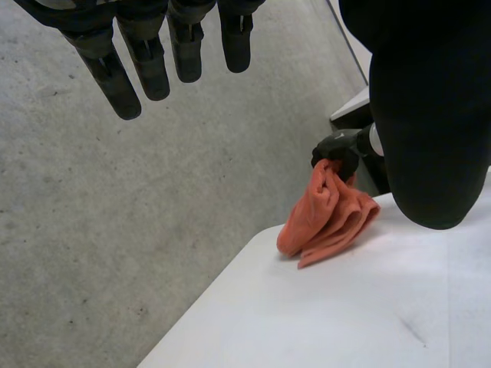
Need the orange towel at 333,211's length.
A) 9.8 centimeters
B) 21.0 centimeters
B
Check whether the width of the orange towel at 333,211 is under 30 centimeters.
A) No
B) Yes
B
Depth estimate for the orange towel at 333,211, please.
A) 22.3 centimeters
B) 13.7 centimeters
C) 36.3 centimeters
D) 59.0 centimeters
D
